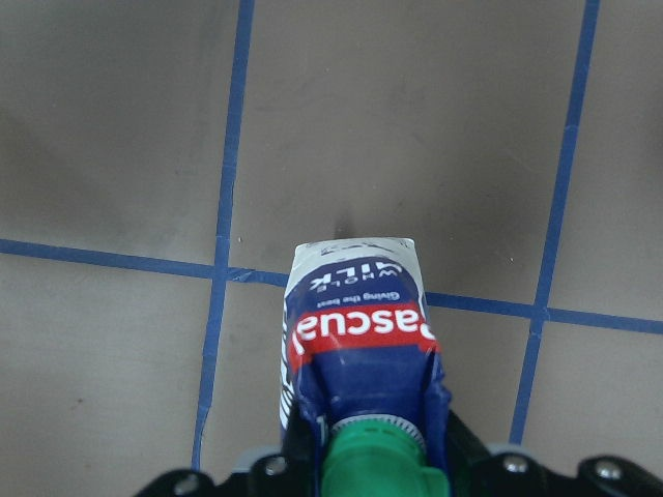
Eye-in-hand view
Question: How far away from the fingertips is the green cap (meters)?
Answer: 0.036 m.

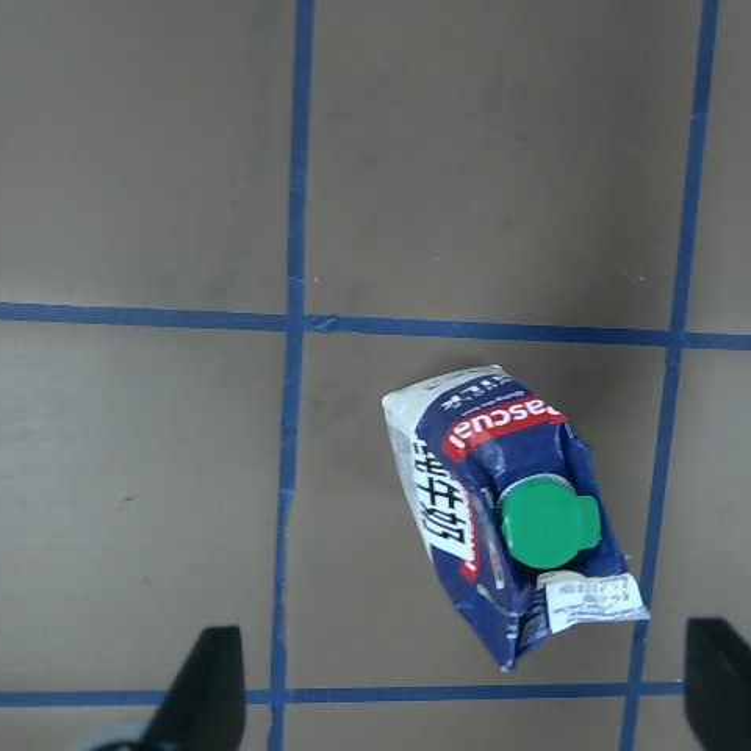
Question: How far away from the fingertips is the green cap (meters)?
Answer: 0.104 m.

